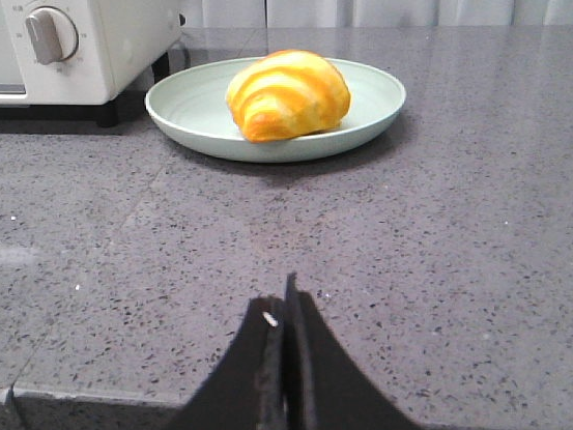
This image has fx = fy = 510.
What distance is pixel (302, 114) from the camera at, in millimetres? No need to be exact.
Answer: about 302 millimetres
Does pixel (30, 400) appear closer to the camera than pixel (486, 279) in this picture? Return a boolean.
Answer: true
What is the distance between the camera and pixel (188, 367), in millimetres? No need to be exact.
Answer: about 196 millimetres
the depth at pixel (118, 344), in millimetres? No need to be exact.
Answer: about 206 millimetres
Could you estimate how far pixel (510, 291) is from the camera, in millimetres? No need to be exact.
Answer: about 231 millimetres
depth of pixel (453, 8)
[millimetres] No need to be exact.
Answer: about 690 millimetres
